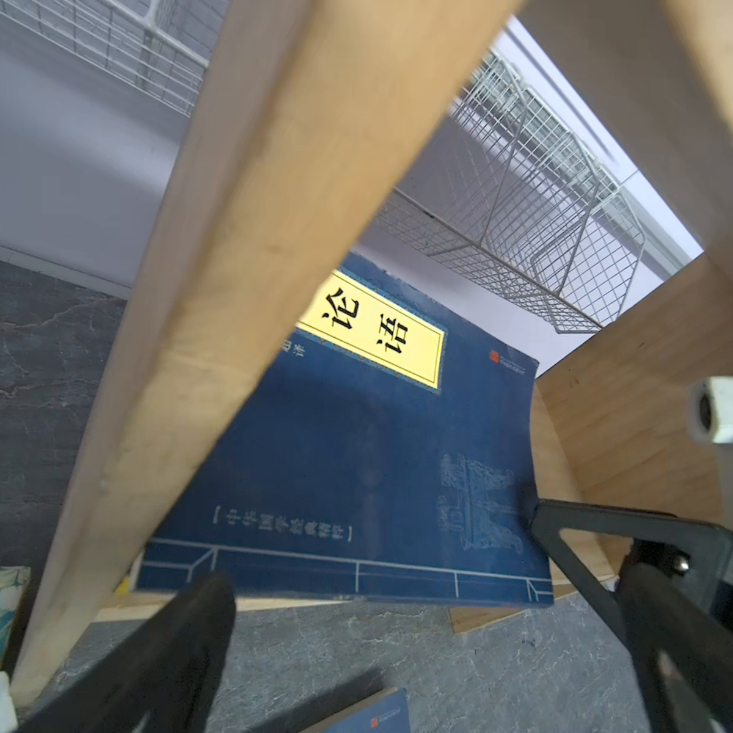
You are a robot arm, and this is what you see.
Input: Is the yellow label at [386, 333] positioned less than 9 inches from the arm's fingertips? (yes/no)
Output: Yes.
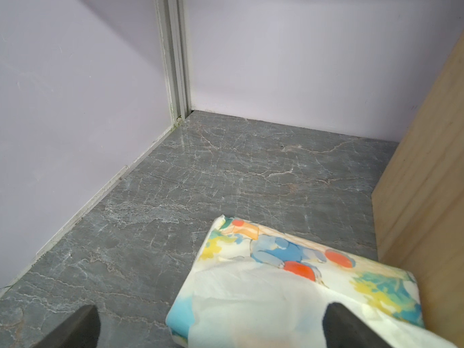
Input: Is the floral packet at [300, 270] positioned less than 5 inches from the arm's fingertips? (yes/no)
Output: Yes.
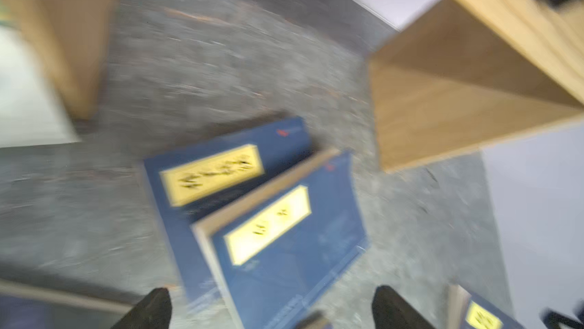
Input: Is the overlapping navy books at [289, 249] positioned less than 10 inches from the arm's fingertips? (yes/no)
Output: Yes.
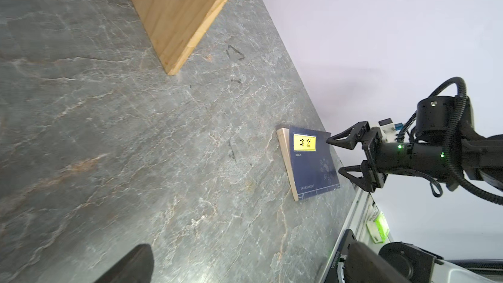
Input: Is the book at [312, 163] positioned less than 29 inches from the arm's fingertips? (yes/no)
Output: Yes.
